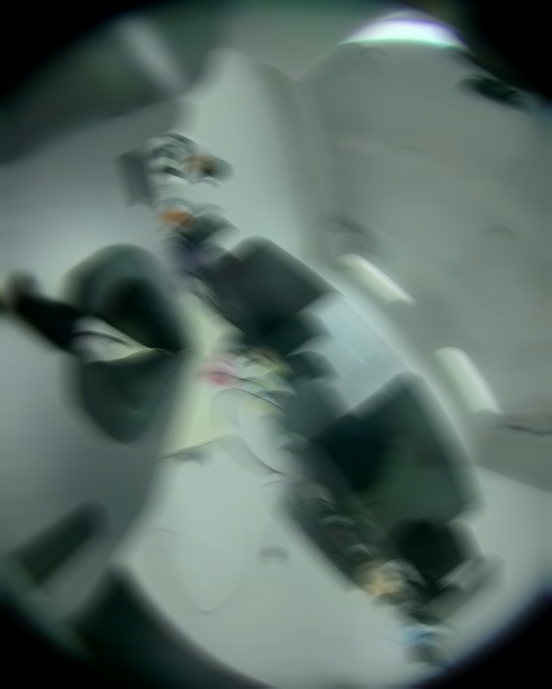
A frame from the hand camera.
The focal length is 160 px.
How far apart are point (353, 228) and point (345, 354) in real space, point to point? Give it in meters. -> 2.83
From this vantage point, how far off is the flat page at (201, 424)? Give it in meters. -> 0.27
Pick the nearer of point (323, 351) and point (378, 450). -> point (378, 450)
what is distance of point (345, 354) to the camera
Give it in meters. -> 3.20
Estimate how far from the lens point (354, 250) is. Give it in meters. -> 3.09
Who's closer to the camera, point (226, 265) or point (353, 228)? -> point (226, 265)
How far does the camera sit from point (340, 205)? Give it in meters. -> 2.71
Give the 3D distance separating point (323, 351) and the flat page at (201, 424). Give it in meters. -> 3.27
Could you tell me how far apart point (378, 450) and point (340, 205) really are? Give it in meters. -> 4.22
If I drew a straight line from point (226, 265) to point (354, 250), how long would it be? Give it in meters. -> 3.43
